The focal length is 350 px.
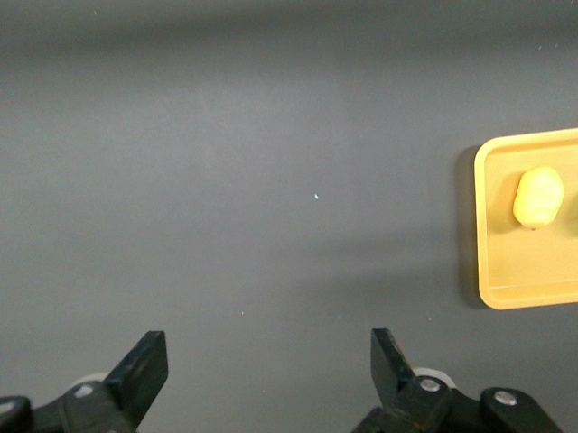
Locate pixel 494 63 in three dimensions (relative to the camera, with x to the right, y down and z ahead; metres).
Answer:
(0.301, -0.233, 0.515)

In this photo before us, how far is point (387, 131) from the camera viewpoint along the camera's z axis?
1.742ft

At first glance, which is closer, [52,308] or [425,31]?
[425,31]

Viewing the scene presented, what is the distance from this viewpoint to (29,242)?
0.566 m

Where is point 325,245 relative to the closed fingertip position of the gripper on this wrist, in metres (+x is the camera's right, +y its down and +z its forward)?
(0.064, -0.022, 0.394)

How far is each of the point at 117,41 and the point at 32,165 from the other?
23.7 centimetres

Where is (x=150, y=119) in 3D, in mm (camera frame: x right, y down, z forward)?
(-217, -155, 535)

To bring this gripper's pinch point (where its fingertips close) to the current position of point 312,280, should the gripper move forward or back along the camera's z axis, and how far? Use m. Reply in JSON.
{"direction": "forward", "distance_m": 0.402}

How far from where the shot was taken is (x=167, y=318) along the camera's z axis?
581mm

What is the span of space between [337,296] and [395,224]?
0.149 metres

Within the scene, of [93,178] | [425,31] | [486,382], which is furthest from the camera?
[486,382]

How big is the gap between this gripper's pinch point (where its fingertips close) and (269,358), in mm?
457

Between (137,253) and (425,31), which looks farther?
(137,253)

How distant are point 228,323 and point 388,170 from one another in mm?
359

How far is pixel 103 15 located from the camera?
1.691 ft

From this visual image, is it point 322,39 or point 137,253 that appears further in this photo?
point 137,253

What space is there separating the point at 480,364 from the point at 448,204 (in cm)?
28.0

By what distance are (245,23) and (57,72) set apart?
296mm

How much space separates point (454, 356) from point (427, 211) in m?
0.252

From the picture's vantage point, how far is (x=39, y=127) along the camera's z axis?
1.769 feet

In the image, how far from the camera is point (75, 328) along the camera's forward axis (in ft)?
1.921

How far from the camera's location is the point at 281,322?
57.8 centimetres

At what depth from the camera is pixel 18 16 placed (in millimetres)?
518

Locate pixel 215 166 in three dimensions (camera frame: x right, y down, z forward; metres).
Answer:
(-0.119, -0.084, 0.543)

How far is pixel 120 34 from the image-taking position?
0.519 m

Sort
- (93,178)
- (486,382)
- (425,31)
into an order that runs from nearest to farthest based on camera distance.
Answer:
(425,31), (93,178), (486,382)

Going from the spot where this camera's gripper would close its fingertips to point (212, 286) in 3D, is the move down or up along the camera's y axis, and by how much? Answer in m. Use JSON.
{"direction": "down", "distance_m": 0.046}
